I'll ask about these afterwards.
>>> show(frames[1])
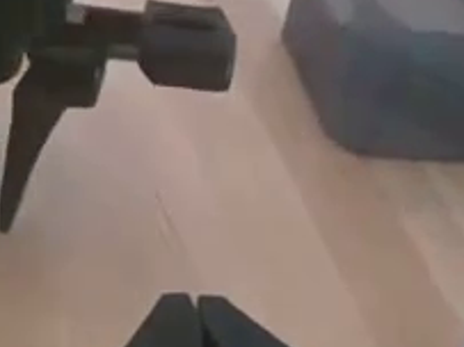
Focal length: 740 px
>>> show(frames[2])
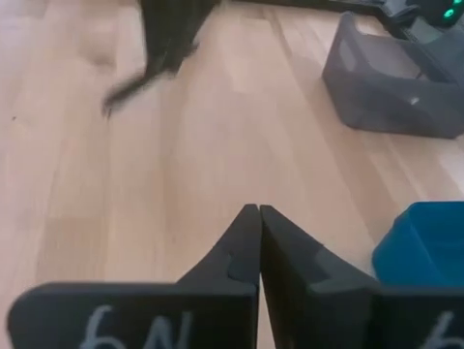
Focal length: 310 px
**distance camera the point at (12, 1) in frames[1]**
210 mm

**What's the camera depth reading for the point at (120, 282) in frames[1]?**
309 mm

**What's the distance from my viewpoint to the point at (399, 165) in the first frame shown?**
424 mm

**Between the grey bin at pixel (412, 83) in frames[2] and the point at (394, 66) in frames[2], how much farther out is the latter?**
127 mm

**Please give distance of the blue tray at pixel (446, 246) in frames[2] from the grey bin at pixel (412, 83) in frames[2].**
171 mm

